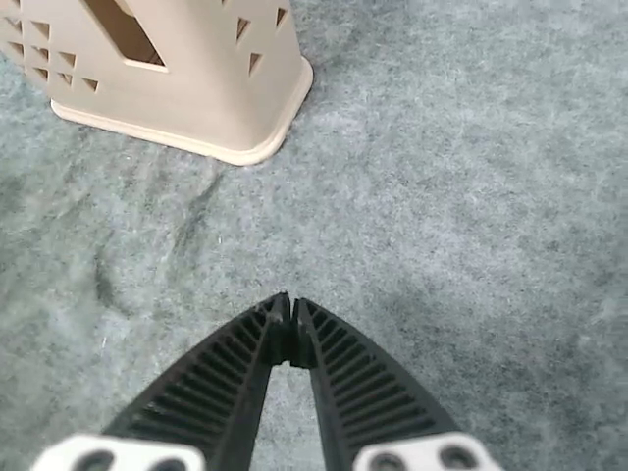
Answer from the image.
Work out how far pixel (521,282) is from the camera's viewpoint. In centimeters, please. 17.1 centimeters
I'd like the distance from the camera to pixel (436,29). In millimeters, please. 233 millimeters
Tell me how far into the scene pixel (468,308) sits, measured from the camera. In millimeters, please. 169 millimeters
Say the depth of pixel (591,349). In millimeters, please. 156 millimeters
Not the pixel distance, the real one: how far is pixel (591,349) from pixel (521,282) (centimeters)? 3.2 centimeters
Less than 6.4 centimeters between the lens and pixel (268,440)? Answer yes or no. No
